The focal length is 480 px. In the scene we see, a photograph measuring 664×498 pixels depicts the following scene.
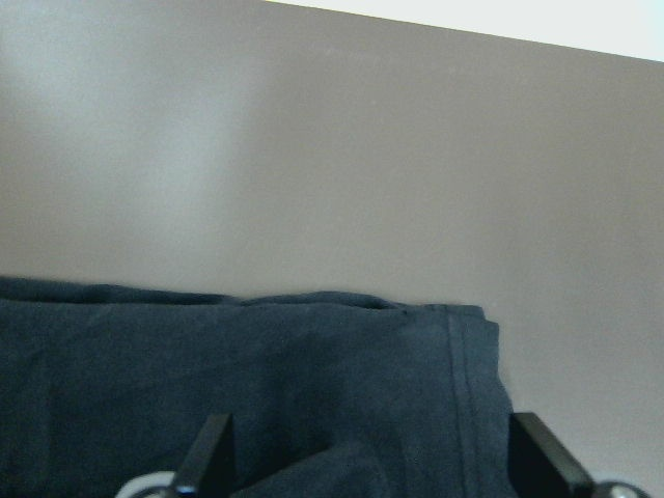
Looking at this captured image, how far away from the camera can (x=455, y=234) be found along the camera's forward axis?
0.820 feet

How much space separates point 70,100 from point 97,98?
0.53 inches

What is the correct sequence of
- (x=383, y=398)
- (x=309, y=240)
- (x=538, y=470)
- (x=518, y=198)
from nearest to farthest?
(x=538, y=470), (x=383, y=398), (x=309, y=240), (x=518, y=198)

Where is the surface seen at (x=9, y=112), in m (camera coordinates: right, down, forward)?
(-0.167, -0.070, 0.247)

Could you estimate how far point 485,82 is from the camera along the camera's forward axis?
1.013ft

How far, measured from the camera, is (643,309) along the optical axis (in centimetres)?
24.3

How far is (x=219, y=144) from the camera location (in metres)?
0.256

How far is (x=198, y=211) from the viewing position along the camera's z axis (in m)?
0.236

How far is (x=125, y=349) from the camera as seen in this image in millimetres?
204

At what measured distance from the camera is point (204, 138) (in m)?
0.257

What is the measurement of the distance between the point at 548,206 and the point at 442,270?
0.258 feet

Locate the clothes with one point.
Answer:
[260,394]

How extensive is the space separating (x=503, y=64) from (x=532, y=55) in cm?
2.8

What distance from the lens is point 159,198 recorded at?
23.6 cm

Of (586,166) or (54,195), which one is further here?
(586,166)

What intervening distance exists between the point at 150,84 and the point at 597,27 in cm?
31.7

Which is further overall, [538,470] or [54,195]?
[54,195]

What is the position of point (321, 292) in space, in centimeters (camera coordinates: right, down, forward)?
(-0.6, 2.1, 22.6)
